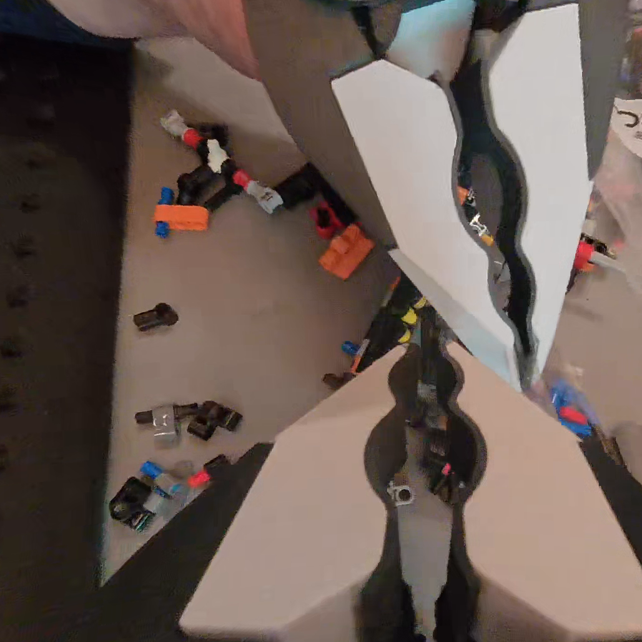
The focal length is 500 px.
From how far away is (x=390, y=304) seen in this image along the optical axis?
20.9 centimetres

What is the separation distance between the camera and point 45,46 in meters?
0.287

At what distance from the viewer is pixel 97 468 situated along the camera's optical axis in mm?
211

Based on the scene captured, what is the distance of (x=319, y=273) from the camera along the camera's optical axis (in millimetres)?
246

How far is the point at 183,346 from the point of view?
23.8cm

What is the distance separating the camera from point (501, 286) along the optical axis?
0.697 ft

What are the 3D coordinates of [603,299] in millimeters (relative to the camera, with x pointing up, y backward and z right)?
(10, -224, 138)

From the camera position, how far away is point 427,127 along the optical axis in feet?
0.424

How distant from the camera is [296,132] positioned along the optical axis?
131mm

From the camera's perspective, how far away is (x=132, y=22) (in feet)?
0.777
